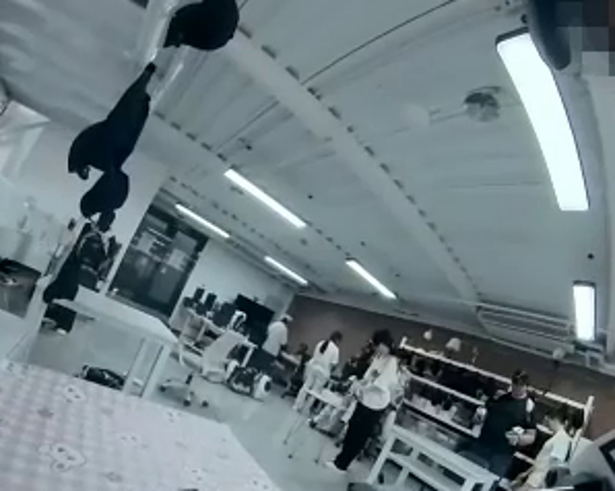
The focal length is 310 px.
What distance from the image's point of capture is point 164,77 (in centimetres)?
132.5

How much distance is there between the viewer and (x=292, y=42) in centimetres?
219.3

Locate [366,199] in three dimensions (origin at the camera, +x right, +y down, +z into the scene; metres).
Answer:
(0.646, -0.519, 3.551)

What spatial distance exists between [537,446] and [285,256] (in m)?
3.972

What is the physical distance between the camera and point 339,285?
458.2 cm

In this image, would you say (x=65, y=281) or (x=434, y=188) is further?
(x=434, y=188)

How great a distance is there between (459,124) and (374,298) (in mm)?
2838

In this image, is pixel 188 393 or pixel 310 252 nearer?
pixel 188 393

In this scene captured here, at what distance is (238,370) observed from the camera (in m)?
4.054

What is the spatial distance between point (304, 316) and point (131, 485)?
412.5cm

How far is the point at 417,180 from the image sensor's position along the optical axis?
2.926 meters

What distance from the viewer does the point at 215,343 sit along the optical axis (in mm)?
2787

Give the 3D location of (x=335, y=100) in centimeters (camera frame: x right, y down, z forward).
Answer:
(23.4, -117.2, 254.4)

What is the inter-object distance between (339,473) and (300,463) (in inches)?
20.73

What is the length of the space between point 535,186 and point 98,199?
9.271 ft

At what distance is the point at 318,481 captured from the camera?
222.6cm

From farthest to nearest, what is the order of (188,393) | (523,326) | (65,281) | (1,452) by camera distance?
(523,326), (188,393), (65,281), (1,452)

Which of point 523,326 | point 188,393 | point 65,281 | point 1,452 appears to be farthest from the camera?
point 523,326

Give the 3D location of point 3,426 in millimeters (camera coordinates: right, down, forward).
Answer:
(-512, 272, 318)

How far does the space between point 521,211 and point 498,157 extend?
1.996 feet

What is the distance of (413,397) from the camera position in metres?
4.146

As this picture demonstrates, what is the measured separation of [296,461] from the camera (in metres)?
2.475
